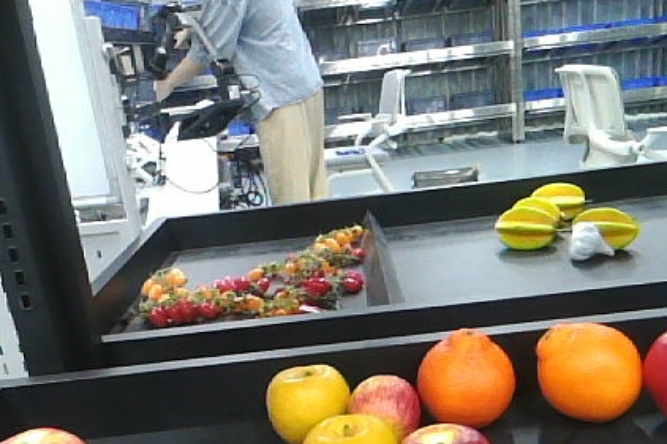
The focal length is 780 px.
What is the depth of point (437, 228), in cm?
154.7
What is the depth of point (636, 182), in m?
1.576
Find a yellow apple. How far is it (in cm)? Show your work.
Position in the image: (305, 395)
Endpoints: (270, 421), (338, 372)
Span in pixels = √((338 - 270)² + (421 - 372)²) = 84 px
Real span ≈ 8.1 cm
Distance from the camera = focal length × real span / span in pixels = 780 × 8.1 / 84 = 75.2 cm
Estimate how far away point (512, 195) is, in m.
1.573
